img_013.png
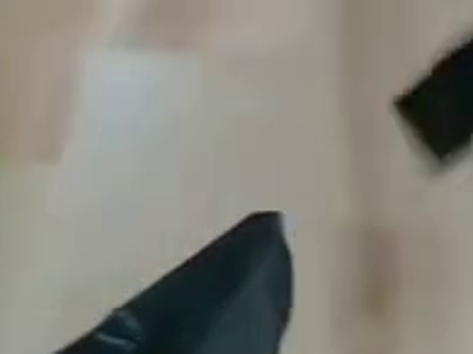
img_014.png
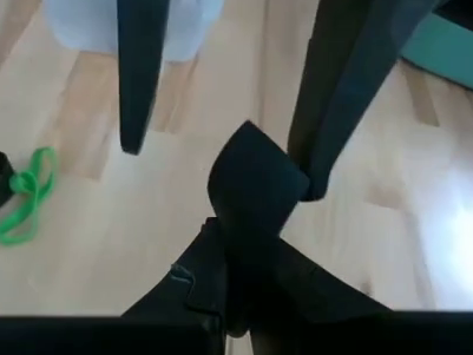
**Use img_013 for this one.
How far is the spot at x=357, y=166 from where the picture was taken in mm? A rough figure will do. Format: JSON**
{"value_mm": 272}

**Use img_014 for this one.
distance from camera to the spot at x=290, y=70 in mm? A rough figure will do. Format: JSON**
{"value_mm": 331}

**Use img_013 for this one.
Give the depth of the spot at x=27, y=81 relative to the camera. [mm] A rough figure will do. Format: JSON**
{"value_mm": 283}

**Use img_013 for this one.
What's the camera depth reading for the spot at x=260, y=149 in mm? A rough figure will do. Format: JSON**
{"value_mm": 274}

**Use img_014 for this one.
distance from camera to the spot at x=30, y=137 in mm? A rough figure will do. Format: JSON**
{"value_mm": 224}

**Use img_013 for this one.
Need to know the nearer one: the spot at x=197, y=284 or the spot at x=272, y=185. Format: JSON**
{"value": "spot at x=197, y=284"}

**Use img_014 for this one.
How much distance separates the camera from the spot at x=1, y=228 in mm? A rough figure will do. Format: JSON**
{"value_mm": 190}

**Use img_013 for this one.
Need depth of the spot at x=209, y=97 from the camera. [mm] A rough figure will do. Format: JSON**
{"value_mm": 283}

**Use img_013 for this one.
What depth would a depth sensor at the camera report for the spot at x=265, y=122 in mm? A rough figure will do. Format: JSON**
{"value_mm": 279}

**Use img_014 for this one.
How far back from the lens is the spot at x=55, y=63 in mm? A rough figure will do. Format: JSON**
{"value_mm": 259}

